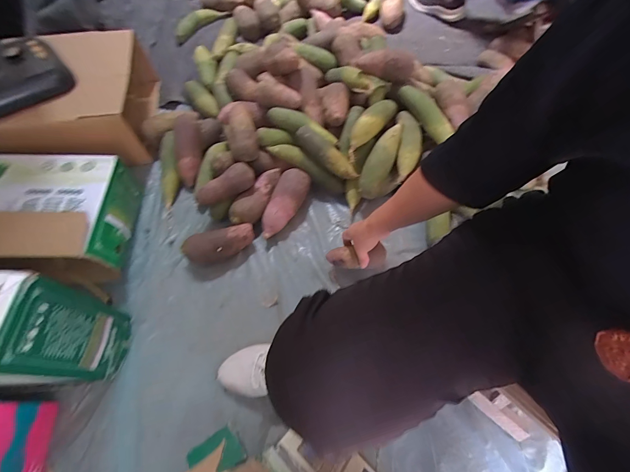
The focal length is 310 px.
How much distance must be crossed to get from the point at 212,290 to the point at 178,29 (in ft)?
3.304

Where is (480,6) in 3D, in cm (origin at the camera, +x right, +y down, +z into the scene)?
(63.6, -88.2, 120.1)

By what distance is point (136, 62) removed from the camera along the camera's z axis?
98.7 centimetres

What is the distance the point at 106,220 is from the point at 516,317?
75.7cm

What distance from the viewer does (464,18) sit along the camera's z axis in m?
1.183

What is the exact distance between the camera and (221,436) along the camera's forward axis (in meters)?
0.584

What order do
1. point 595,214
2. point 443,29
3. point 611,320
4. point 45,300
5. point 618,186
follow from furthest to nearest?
point 443,29 → point 45,300 → point 611,320 → point 595,214 → point 618,186

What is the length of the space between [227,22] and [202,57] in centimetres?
27.6

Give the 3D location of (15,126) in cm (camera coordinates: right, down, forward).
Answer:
(-71.9, -26.3, 75.1)

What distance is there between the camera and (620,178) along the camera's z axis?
192 millimetres

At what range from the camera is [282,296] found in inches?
27.26

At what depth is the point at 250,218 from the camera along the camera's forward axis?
0.757 meters

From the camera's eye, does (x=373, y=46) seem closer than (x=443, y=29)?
Yes

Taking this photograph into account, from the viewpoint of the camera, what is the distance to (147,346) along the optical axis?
0.661 m

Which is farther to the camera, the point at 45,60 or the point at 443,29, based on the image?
the point at 443,29

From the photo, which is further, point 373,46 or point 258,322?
point 373,46

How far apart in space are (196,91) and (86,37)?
0.302 meters

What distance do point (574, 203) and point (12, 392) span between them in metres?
0.807

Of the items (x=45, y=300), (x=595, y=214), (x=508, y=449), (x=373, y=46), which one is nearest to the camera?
(x=595, y=214)

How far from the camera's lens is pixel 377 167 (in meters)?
0.757

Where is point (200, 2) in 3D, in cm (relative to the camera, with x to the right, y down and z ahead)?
(-46.0, -93.9, 125.9)

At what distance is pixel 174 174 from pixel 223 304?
0.363m

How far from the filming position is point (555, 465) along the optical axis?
545 millimetres
